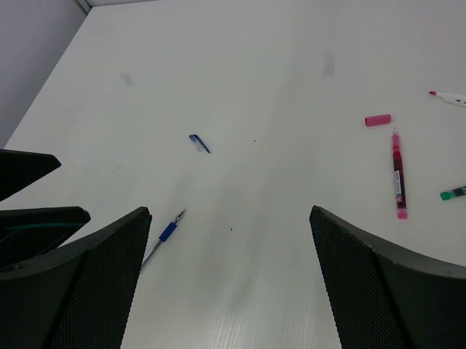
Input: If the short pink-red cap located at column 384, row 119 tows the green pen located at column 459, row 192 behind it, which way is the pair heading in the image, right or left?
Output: left
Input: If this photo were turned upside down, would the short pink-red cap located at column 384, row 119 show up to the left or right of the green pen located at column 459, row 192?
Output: right
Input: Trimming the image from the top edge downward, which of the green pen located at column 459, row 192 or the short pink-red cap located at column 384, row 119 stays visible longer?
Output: the green pen
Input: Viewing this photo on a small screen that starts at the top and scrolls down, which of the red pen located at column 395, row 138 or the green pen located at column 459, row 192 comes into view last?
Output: the green pen
